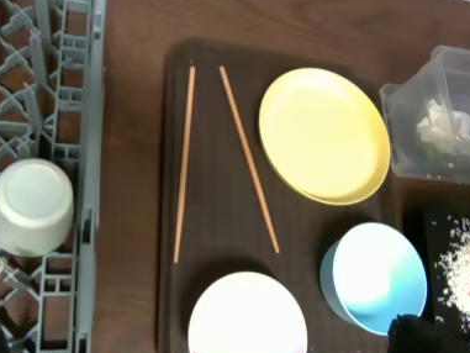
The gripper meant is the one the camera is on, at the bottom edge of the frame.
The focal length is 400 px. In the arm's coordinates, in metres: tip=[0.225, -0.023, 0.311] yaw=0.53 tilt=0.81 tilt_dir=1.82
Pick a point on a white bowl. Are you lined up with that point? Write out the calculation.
White bowl: at (30, 207)
Going straight down, the gripper lands at: (100, 330)
Gap right in the picture ≈ -0.066 m
Gap up in the picture ≈ 0.089 m
Picture right, in the arm's axes = (cos(yaw), sin(yaw)) = (cos(0.53), sin(0.53)) = (0.863, 0.506)
Picture up, in the arm's axes = (-sin(yaw), cos(yaw)) = (-0.506, 0.863)
Move = gap right × picture right + gap up × picture up = -0.066 × (0.863, 0.506) + 0.089 × (-0.506, 0.863) = (-0.102, 0.043) m
New position = tip + move = (0.225, -0.023) + (-0.102, 0.043) = (0.123, 0.020) m
Distance to move = √((-0.102)² + 0.043²) = 0.111 m
Lined up (within 0.02 m)? 0.111 ≥ 0.02, so no
